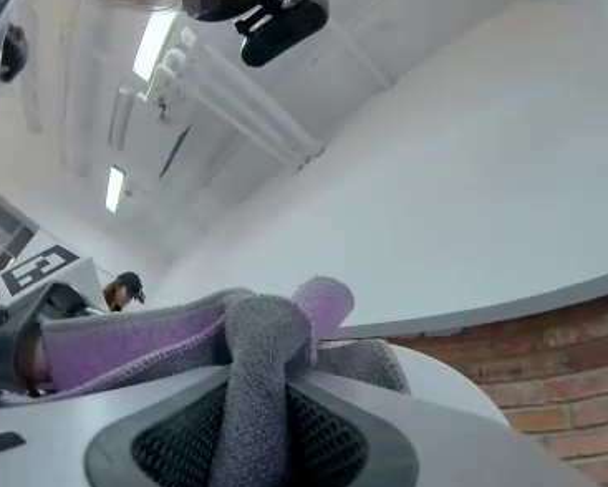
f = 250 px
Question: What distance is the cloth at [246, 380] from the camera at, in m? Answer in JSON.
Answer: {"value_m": 0.082}

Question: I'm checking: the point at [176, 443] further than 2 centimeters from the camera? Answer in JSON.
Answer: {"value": true}

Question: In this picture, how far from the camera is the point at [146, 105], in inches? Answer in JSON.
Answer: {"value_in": 67.2}

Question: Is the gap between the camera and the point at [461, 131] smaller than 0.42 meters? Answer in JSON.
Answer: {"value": false}

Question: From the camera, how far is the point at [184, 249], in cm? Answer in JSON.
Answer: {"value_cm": 404.7}

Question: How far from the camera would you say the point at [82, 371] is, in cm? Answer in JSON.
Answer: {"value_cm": 8.4}

